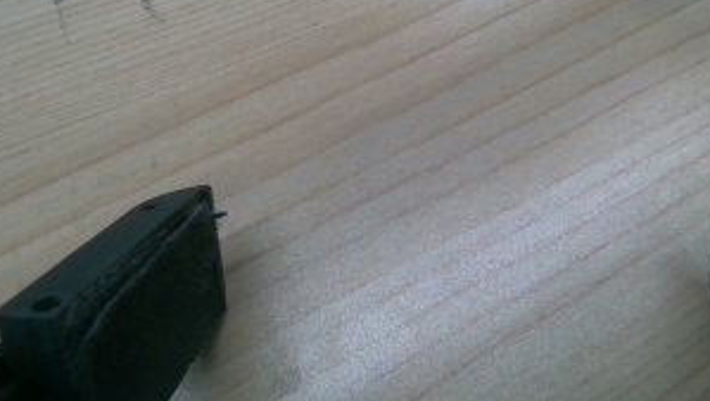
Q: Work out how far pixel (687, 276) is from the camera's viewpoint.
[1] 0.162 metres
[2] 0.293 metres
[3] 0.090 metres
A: [3] 0.090 metres
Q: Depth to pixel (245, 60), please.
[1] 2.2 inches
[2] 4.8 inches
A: [2] 4.8 inches
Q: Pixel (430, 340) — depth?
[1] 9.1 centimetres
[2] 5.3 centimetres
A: [1] 9.1 centimetres
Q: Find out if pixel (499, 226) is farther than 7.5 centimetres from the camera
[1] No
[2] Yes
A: [2] Yes
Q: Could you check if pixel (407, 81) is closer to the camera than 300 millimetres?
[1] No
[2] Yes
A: [2] Yes
